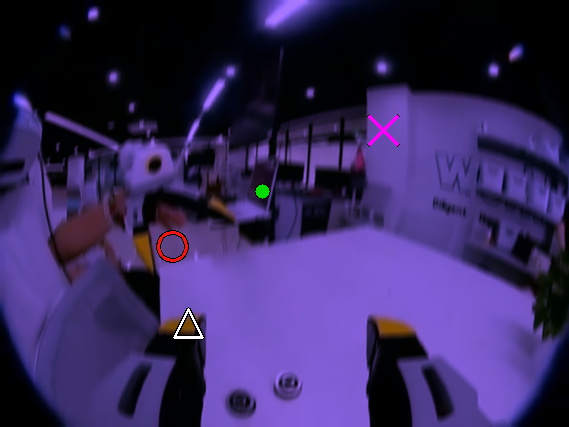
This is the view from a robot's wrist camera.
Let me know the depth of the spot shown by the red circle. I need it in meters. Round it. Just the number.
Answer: 2.3
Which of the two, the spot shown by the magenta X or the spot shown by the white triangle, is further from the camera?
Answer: spot shown by the magenta X
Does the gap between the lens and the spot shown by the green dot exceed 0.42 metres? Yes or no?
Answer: yes
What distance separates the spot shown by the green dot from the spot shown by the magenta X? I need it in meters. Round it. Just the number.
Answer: 2.1
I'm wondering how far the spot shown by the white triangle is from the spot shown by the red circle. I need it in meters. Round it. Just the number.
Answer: 2.7
